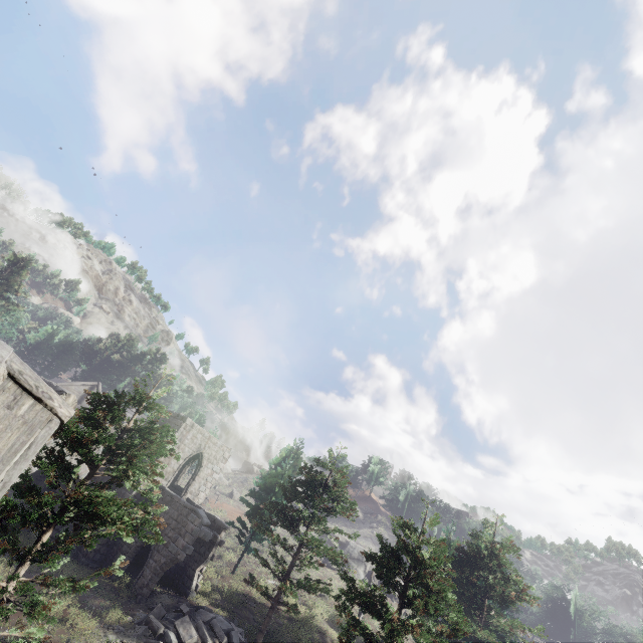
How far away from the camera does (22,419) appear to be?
7.69 meters

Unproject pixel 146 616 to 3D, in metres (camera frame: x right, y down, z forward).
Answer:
(-8.81, 14.82, 16.16)

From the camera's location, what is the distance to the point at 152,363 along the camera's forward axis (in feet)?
185

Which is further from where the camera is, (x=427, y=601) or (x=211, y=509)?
(x=211, y=509)

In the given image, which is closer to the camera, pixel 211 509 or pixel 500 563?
pixel 500 563

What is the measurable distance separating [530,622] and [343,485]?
54205mm

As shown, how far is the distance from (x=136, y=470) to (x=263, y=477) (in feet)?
61.8

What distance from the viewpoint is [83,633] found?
13617mm

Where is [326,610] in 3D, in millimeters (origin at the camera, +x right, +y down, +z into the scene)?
(371, 23696, 26375)

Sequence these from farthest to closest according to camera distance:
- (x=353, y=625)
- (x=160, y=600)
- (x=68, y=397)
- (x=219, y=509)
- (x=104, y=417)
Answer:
1. (x=219, y=509)
2. (x=160, y=600)
3. (x=353, y=625)
4. (x=104, y=417)
5. (x=68, y=397)

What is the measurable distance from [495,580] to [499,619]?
187 centimetres

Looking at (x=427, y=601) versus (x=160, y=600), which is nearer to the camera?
(x=427, y=601)

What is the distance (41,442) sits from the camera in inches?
314

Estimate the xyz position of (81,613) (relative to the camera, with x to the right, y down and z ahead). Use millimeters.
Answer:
(-11226, 13674, 15062)

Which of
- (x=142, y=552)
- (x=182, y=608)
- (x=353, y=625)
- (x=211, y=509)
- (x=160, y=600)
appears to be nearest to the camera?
(x=353, y=625)

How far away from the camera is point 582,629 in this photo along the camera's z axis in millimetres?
45344

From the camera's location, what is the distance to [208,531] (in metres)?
19.9

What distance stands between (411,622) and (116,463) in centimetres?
1108

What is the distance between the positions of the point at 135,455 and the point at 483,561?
19675 millimetres

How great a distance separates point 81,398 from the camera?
40.2 metres

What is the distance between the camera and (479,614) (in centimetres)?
1848

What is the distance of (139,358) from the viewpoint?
182 feet

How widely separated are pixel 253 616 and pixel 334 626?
8973 mm
